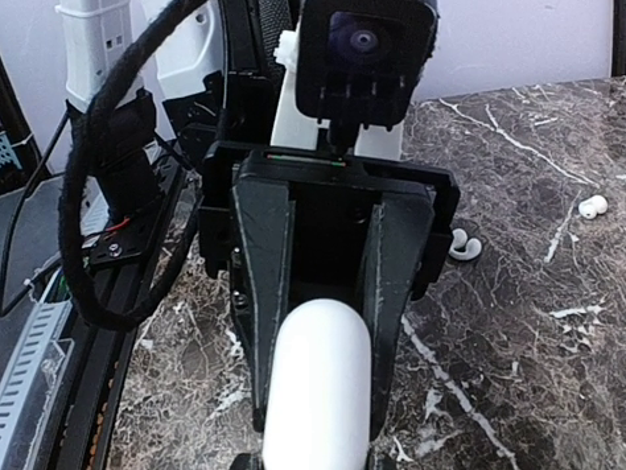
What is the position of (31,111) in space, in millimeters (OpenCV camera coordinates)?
(-445, -197, 603)

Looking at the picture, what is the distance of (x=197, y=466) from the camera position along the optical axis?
23.0 cm

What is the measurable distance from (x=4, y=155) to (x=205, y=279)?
60.1 cm

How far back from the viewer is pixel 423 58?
0.116m

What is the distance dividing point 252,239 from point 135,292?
279 millimetres

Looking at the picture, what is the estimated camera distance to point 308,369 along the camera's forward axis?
0.098 m

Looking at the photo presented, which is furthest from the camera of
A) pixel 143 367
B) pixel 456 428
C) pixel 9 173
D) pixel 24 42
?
pixel 9 173

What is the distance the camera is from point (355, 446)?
0.286 feet

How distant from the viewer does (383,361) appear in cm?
12.3

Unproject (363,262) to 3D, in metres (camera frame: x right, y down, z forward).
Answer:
(0.017, 0.009, 0.147)

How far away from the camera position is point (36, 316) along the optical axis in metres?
0.367

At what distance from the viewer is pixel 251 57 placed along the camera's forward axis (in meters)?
0.226

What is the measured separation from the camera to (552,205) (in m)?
0.364

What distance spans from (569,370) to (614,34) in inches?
26.36

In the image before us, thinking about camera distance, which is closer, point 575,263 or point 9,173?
point 575,263

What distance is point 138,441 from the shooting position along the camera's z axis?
0.249 metres

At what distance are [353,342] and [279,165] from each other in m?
0.079

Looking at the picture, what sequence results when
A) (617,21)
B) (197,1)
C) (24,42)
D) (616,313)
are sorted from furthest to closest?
(617,21), (24,42), (616,313), (197,1)

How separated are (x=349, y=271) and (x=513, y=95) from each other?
20.60 inches

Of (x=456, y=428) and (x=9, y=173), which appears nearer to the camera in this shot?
(x=456, y=428)

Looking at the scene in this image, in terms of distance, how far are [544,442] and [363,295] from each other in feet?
0.506

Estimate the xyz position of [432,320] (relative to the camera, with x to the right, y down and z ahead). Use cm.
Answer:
(7.9, 5.6, 29.0)

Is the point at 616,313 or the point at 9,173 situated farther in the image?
the point at 9,173
